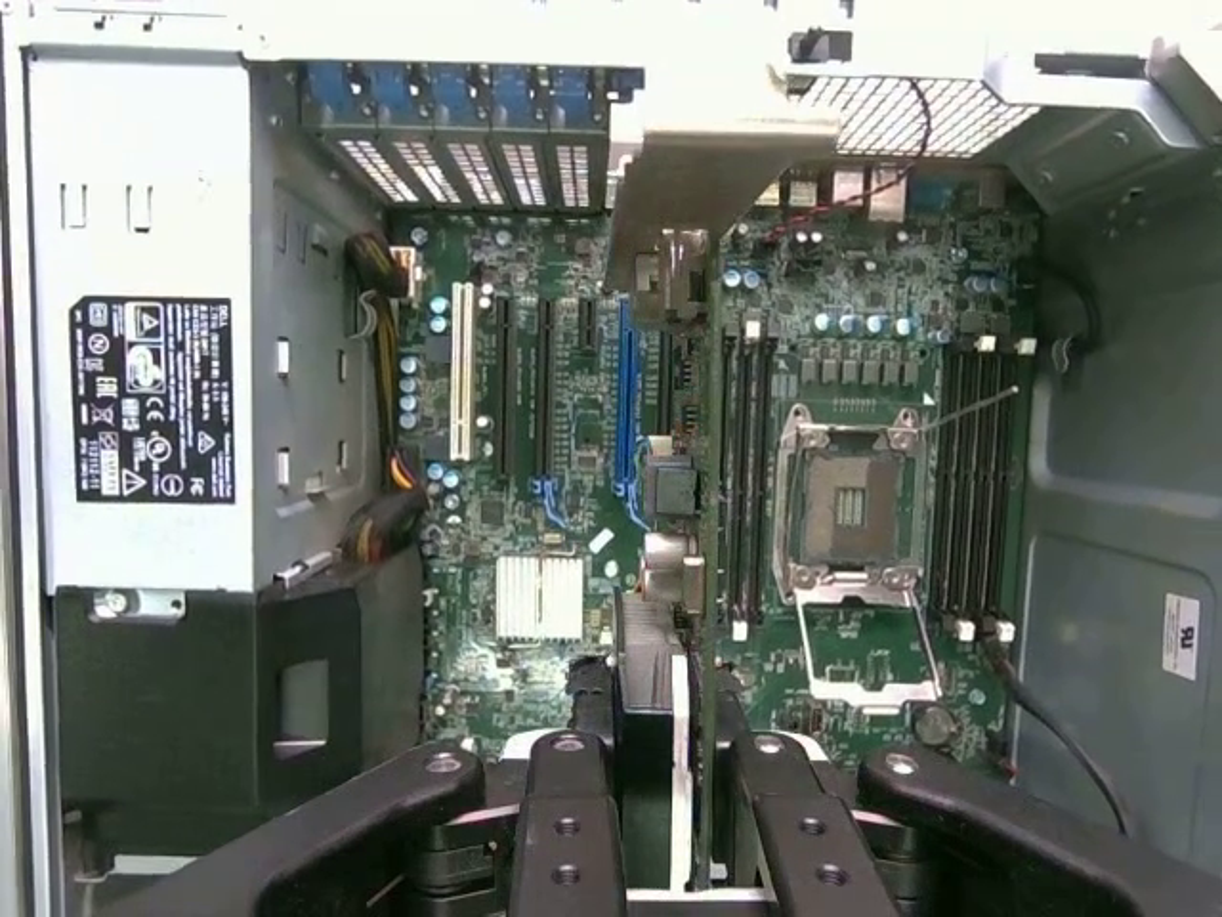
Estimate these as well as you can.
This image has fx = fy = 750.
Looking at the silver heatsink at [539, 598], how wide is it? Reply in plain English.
About 1.7 inches.
